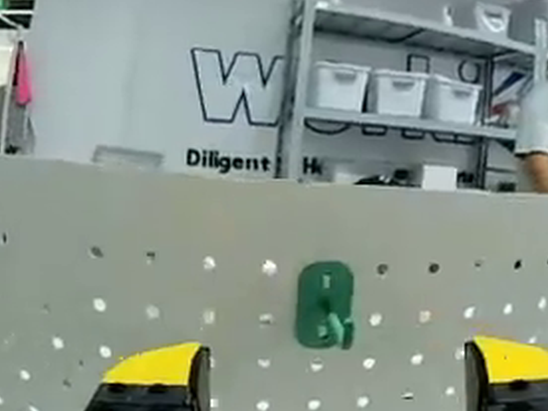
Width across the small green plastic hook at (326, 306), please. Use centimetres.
about 2.6 centimetres

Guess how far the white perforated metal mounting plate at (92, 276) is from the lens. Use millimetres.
about 160 millimetres

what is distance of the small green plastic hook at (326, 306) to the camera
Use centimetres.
about 18.2 centimetres

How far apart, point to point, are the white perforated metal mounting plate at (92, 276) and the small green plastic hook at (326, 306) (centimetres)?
about 10.8 centimetres

